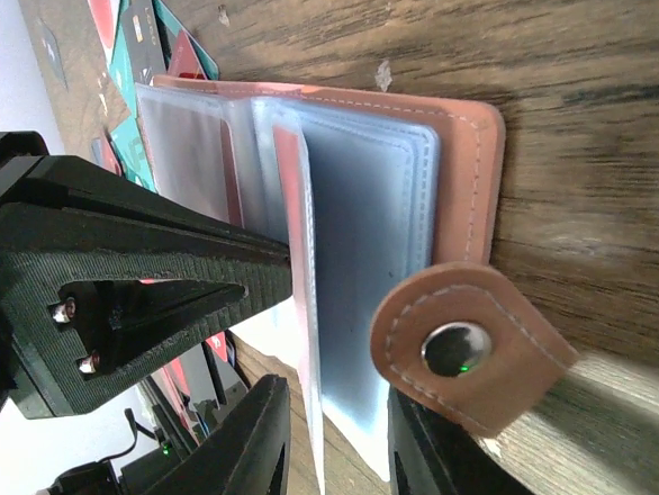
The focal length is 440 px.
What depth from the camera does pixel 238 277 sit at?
0.130 metres

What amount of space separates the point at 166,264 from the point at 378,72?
0.244 feet

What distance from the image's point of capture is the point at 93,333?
131 mm

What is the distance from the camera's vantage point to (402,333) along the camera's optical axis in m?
0.069

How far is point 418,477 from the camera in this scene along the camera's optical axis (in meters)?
0.071

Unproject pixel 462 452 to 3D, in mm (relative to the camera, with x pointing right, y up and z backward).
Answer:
(19, -29, -61)

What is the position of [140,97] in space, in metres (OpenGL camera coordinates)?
(-0.069, 0.055, -0.159)

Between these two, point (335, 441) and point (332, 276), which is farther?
point (335, 441)

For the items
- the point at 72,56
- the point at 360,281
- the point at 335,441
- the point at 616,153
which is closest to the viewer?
the point at 616,153

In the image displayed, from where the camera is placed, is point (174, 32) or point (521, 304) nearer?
point (521, 304)

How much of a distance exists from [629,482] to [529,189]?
0.053 metres

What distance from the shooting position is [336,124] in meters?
0.094

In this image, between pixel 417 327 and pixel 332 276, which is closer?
pixel 417 327

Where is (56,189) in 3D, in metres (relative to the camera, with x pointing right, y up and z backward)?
(-0.077, 0.016, -0.123)

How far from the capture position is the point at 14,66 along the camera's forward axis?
0.597 metres

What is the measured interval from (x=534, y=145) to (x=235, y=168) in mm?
87

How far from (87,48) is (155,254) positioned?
0.278 meters

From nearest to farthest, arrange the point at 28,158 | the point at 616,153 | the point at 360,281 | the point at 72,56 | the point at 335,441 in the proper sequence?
the point at 616,153 < the point at 360,281 < the point at 28,158 < the point at 335,441 < the point at 72,56

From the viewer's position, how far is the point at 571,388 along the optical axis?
0.078 metres

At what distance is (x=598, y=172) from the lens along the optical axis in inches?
2.51

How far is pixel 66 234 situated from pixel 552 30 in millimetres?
113

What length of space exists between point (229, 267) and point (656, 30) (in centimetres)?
10.7

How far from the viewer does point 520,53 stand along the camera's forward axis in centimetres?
6.8
